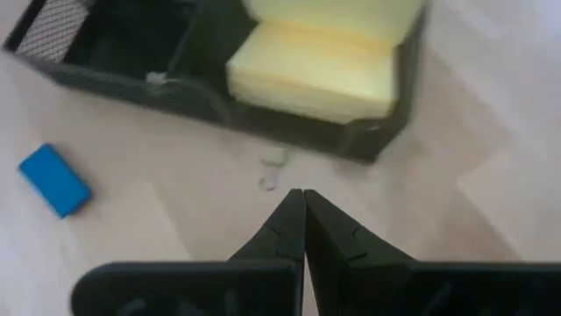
| the small blue block located at (65, 191)_width (centimetres) | 2 |
